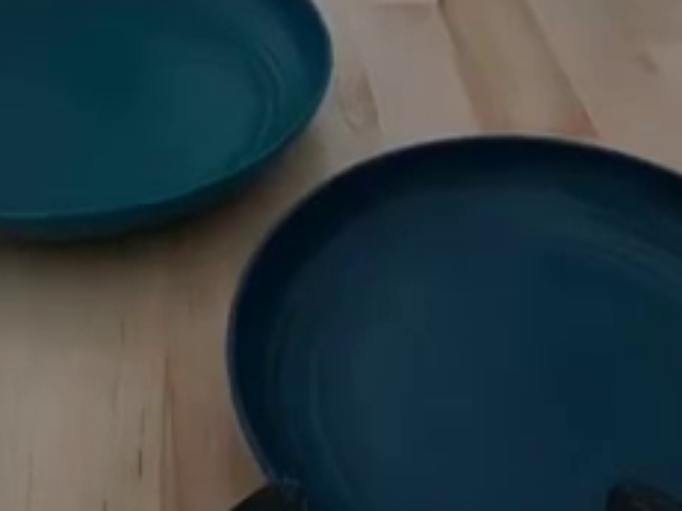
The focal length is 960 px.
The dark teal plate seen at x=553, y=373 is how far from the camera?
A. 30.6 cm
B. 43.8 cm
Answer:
A
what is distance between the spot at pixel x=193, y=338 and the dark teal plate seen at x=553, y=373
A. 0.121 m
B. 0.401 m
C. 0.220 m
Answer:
A
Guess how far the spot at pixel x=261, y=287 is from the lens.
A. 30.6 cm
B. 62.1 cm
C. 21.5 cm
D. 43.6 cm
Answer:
A
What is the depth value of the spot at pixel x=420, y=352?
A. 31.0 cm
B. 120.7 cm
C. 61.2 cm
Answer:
A
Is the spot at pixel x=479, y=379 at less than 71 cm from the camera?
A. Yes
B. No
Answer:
A
